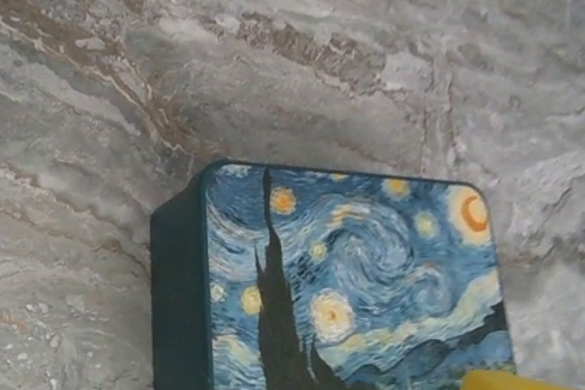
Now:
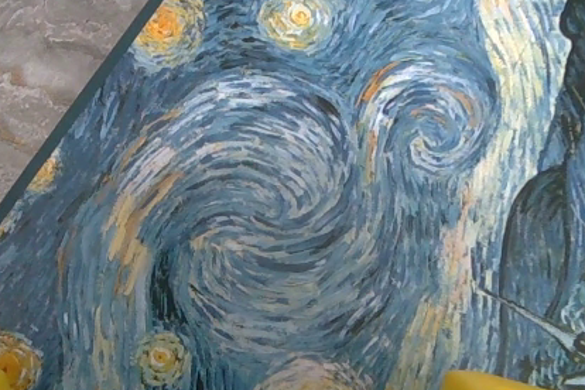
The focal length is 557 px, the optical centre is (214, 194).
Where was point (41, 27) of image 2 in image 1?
[52, 151]
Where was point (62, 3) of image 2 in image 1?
[66, 138]
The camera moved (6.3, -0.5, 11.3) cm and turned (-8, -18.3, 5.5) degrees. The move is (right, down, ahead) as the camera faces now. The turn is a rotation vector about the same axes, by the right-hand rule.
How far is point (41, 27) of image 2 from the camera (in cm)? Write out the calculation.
In image 1: (52, 151)
Lens distortion: small
With the camera's turn undone = (52, 151) rotated by (8, 18.3, -5.5) degrees = (226, 81)
Parallax in x = 226 - 41 = 185 px
Pixels from centre = 226 - 214 = 12 px
Depth = (focal length · move right - pixels from centre · move ahead) / parallax = (557 · 6.3 - 12 · 11.3) / 185 = (3509.1 - 135.6) / 185 = 3373.5 / 185 = 18.2 cm
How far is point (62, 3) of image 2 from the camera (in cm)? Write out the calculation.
In image 1: (66, 138)
Lens distortion: small
With the camera's turn undone = (66, 138) rotated by (8, 18.3, -5.5) degrees = (238, 66)
Parallax in x = 238 - 62 = 176 px
Pixels from centre = 238 - 214 = 24 px
Depth = (focal length · move right - pixels from centre · move ahead) / parallax = (557 · 6.3 - 24 · 11.3) / 176 = (3509.1 - 271.2) / 176 = 3237.9 / 176 = 18.4 cm
